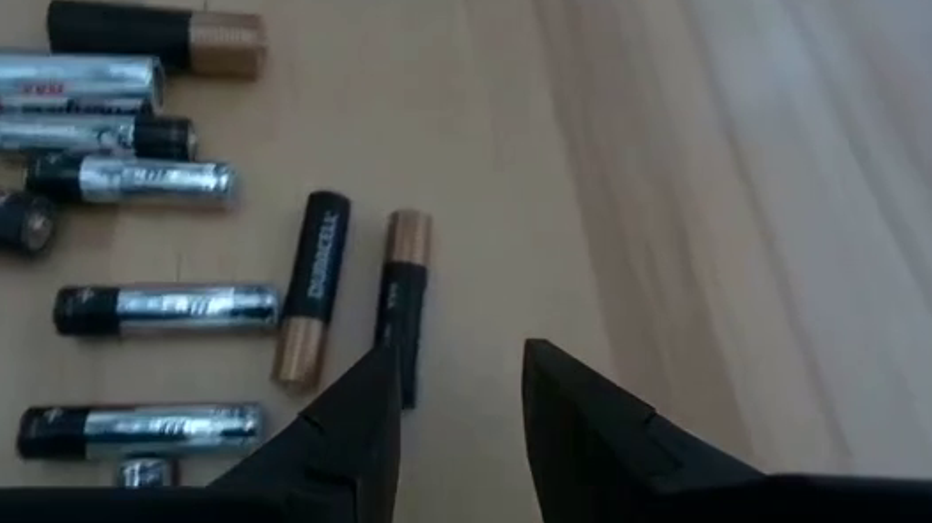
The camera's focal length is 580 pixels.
Which side edge, left or right, would the Duracell battery at <209, 43> leave the frame through if it took the shortest horizontal path out? -> Left
If the photo is revealed on screen with a downward wipe, which of the small battery at <77, 178> or the Duracell battery at <209, 43> shows up first? -> The Duracell battery
A graduated filter darkens the photo progressively toward its bottom edge. Which of the Duracell battery at <209, 43> or the small battery at <77, 178> gets darkened more? -> The small battery
